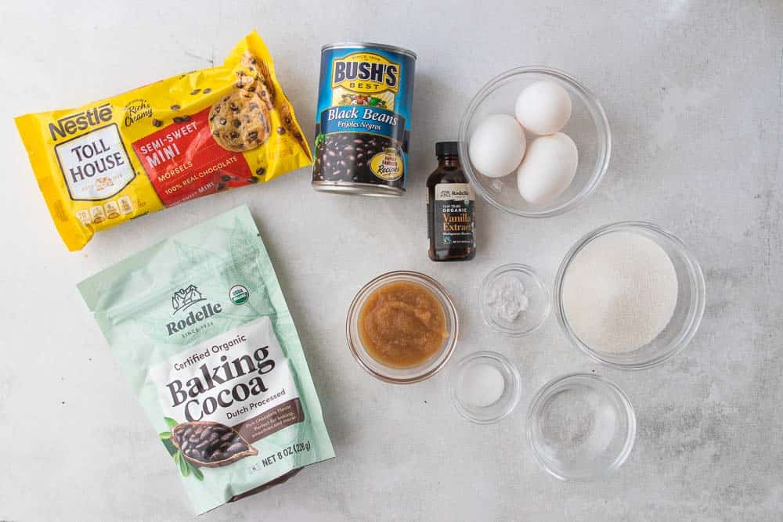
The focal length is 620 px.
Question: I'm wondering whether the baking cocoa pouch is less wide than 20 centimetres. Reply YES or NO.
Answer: YES

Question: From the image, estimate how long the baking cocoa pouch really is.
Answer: 21.1 centimetres

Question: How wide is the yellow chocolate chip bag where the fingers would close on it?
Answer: 9.6 centimetres

